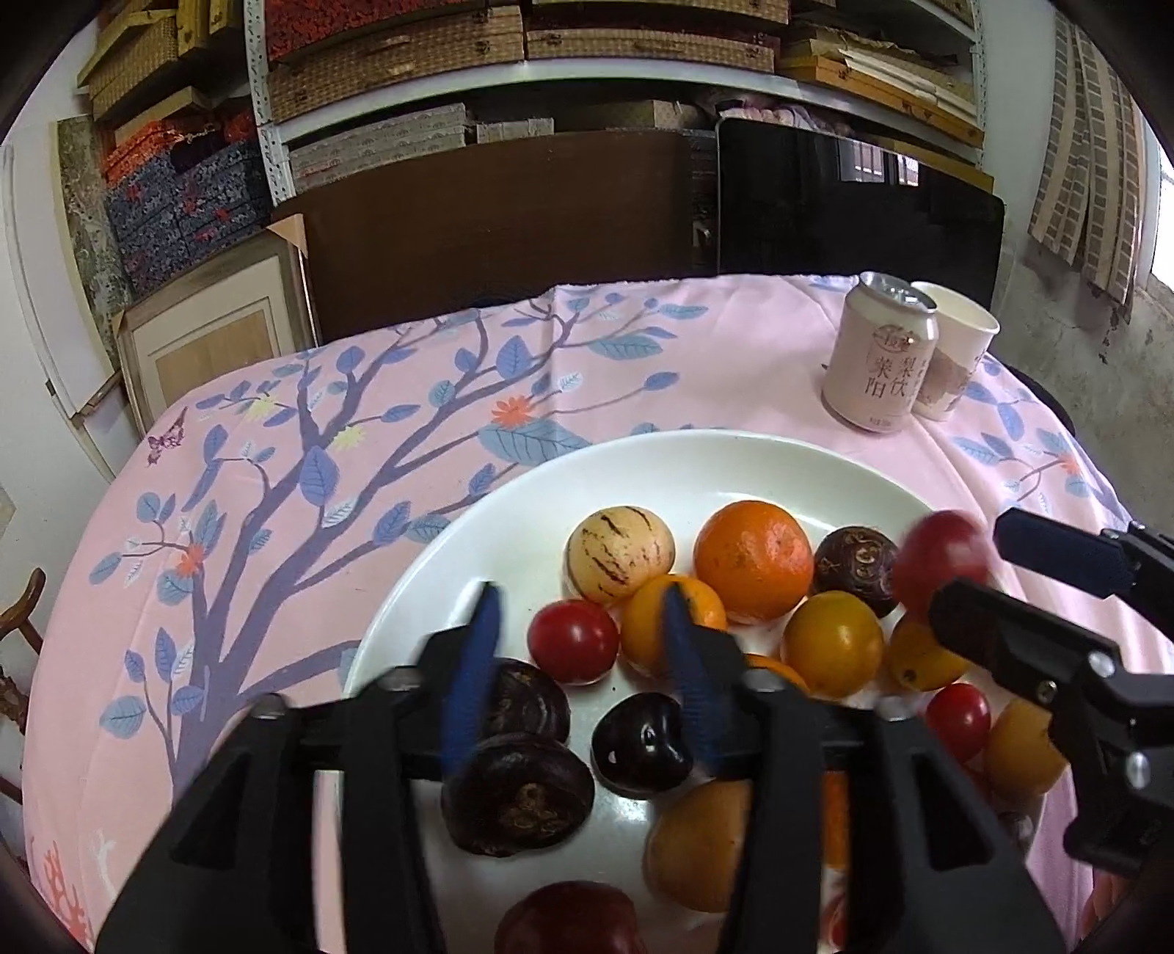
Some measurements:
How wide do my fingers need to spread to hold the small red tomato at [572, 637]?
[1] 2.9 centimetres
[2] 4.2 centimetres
1
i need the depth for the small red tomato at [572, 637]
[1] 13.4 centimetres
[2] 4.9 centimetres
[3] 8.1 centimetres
1
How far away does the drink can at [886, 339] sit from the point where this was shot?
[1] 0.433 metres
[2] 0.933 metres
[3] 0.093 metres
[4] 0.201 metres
4
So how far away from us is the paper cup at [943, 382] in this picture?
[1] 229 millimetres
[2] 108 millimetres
1
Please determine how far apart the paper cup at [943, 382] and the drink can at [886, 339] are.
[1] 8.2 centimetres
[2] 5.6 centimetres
1
